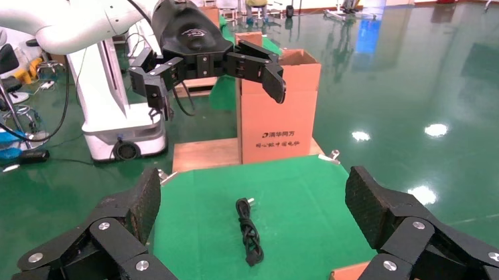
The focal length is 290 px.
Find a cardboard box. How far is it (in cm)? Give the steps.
Location: (276, 124)
Endpoints: (239, 107), (315, 105)
Span in the image = sqrt((315 - 239)^2 + (107 - 105)^2) = 76 px
Physical span ≈ 40.9 cm
Depth = focal length * physical span / span in the image = 290 * 40.9 / 76 = 156.1 cm
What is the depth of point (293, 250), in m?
0.689
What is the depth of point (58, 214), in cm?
181.7
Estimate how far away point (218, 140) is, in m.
2.415
